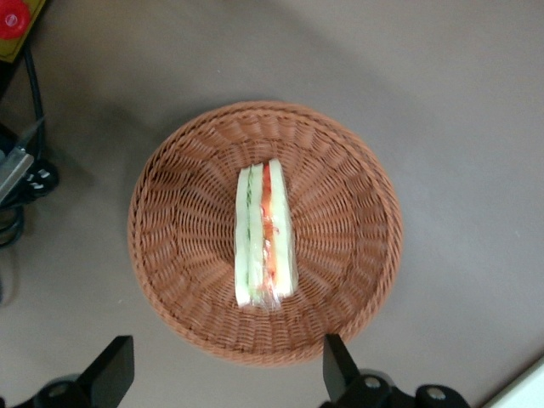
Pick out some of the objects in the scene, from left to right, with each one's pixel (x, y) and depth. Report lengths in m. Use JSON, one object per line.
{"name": "wrapped sandwich", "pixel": [266, 273], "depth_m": 0.286}
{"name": "brown wicker basket", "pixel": [346, 213], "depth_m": 0.379}

